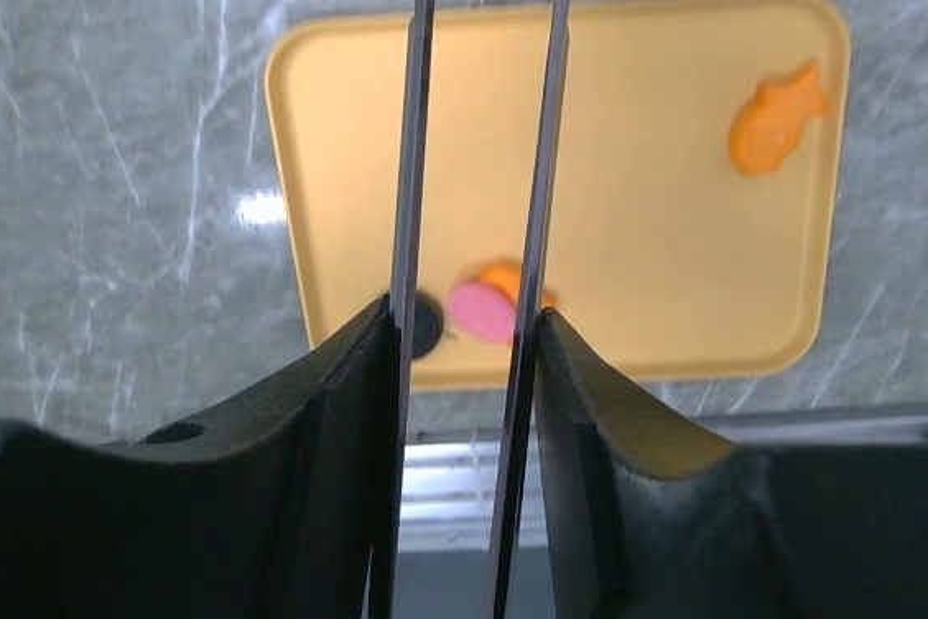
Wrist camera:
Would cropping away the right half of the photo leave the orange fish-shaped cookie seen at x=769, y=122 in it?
No

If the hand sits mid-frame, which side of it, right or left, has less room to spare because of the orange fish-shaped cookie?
Right

